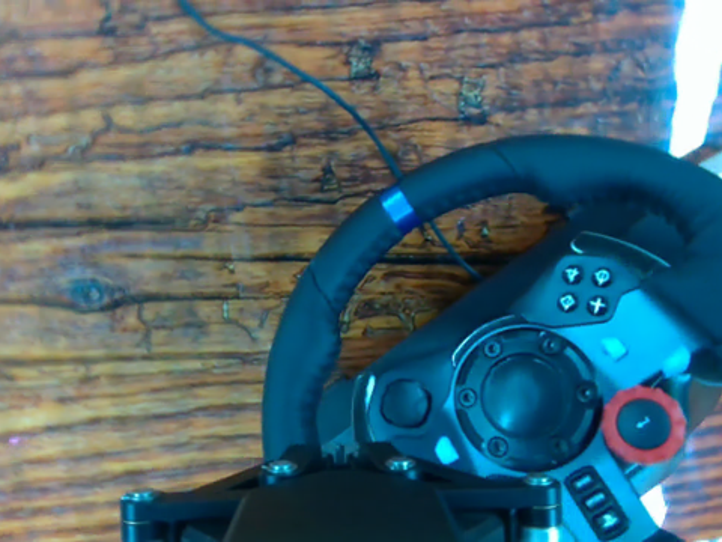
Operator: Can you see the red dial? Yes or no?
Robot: Yes.
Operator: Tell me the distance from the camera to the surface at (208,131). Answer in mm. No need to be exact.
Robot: About 436 mm.
